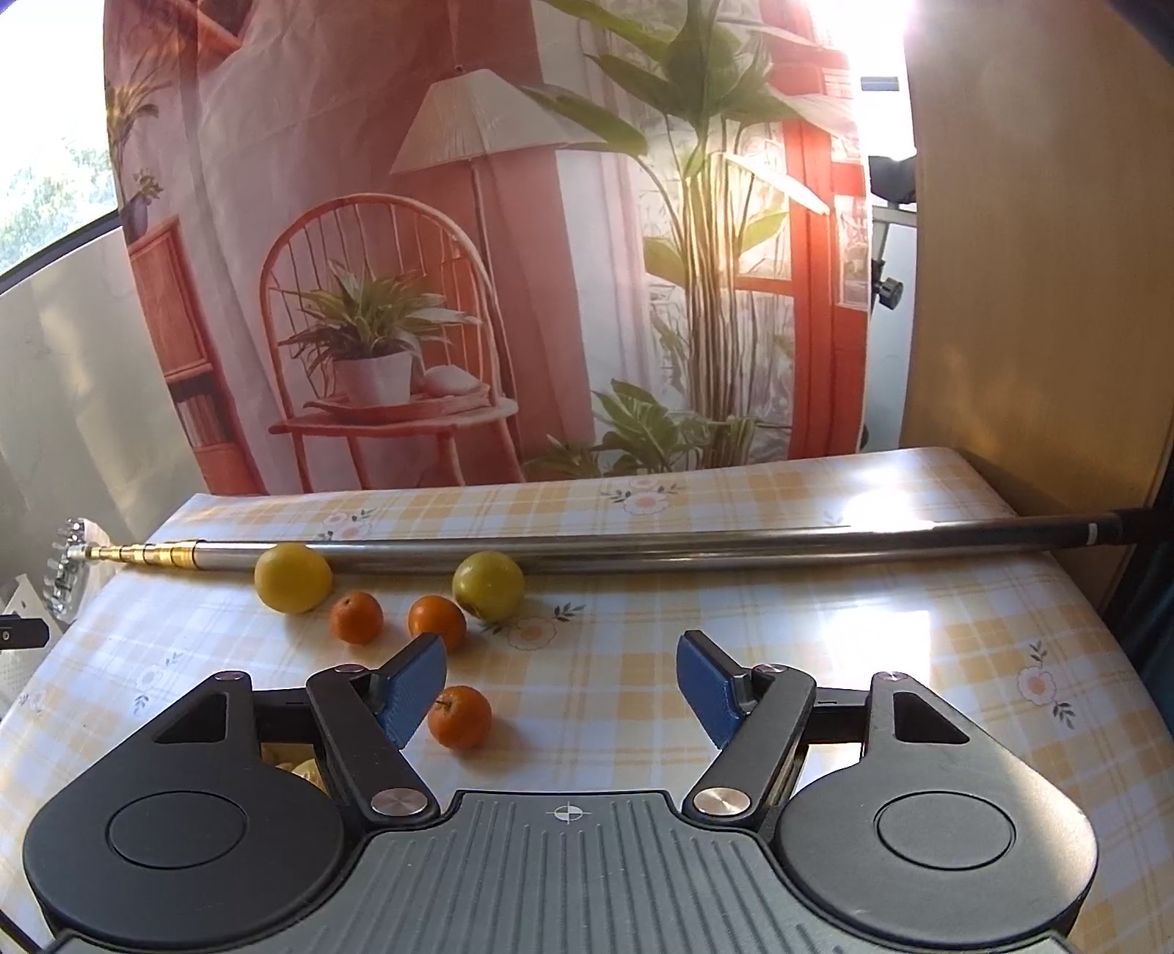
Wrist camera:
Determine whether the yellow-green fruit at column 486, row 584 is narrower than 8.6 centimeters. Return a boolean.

true

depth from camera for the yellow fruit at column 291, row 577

~37.0 centimeters

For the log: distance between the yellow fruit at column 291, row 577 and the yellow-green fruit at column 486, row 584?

~15.6 centimeters

